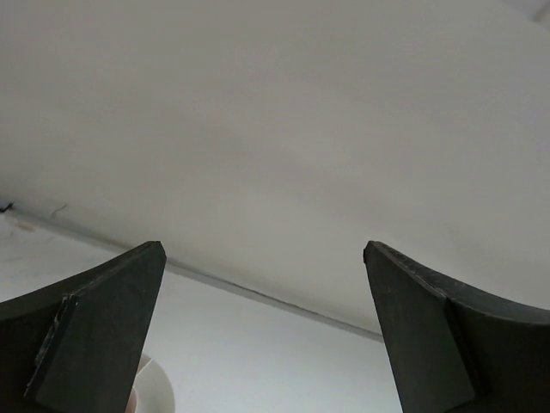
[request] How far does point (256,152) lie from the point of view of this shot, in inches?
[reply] 18.8
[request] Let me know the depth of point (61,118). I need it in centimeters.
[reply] 47.4
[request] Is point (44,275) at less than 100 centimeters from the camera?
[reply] yes
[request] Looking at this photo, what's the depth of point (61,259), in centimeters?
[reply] 53.9
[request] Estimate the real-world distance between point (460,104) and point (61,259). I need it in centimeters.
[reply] 62.5
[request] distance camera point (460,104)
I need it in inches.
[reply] 16.1
